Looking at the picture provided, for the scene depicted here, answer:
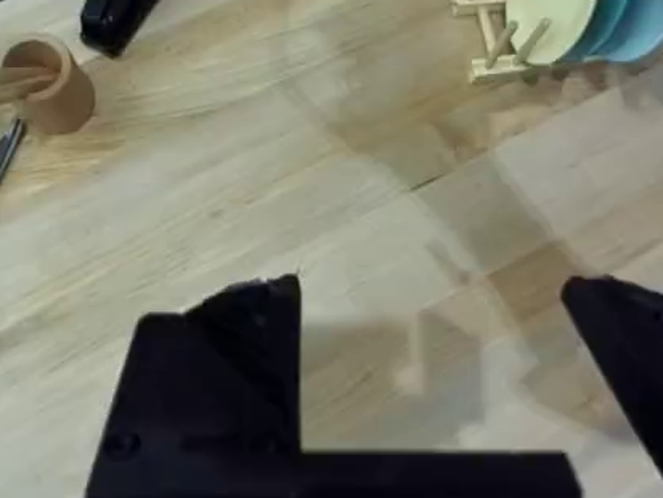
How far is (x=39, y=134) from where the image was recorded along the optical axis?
471 millimetres

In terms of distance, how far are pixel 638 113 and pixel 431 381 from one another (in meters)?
0.30

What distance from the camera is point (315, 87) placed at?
0.50 meters

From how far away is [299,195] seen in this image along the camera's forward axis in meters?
0.48

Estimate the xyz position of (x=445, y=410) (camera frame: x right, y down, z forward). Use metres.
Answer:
(0.086, 0.122, 0.449)

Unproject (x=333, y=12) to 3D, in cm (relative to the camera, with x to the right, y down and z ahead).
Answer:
(0.1, -21.2, 52.3)

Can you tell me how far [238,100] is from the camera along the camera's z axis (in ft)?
1.62

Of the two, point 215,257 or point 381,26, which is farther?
point 381,26

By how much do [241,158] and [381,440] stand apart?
249 millimetres

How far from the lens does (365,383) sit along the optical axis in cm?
44.8

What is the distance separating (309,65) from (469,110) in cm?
14.4

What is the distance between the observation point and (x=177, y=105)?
1.604 ft

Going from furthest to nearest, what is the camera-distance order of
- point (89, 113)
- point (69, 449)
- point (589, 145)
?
point (589, 145)
point (89, 113)
point (69, 449)

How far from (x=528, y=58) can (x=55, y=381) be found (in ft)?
1.50

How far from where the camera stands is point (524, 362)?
1.521ft

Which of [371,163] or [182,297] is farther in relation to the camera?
[371,163]

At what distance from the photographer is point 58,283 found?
444 mm

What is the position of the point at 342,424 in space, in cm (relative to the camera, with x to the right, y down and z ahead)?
(0.8, 13.2, 43.9)

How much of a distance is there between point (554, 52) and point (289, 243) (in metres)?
0.26

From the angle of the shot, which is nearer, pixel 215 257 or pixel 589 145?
pixel 215 257

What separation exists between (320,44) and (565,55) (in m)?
0.20

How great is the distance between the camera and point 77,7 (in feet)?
1.65

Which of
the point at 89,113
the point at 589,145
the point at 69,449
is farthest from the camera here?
the point at 589,145
